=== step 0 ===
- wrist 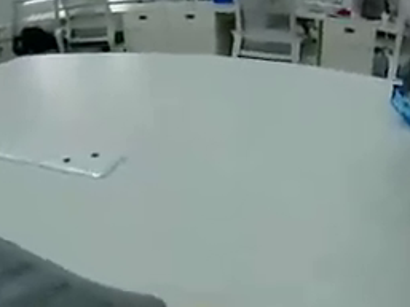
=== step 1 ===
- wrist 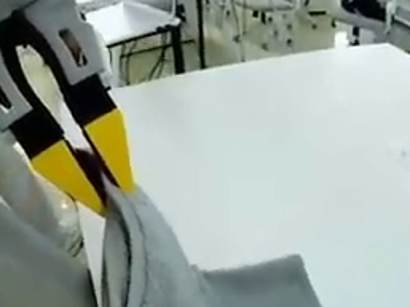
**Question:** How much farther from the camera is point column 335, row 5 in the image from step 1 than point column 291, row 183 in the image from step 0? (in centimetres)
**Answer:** 236.8 cm.

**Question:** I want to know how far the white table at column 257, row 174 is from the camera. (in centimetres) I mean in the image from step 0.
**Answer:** Roughly 36.4 cm.

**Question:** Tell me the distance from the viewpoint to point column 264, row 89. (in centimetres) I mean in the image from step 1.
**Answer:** Roughly 79.1 cm.

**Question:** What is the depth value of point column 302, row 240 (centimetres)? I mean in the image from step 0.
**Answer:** Roughly 27.4 cm.

